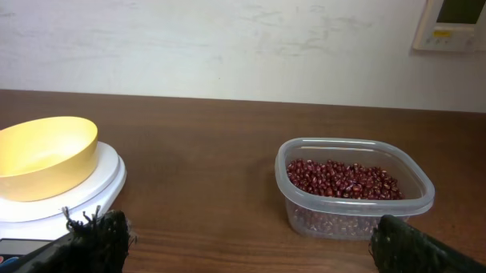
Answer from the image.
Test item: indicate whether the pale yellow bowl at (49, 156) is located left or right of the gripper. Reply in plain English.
Hmm, left.
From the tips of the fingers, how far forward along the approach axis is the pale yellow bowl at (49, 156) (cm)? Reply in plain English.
Still 21.6 centimeters.
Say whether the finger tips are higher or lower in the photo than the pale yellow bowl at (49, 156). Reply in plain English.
The finger tips are lower in the photo.
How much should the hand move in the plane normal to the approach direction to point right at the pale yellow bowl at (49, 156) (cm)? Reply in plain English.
It's 26.7 centimeters to the left and 9.7 centimeters down.
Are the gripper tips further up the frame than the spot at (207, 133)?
No.
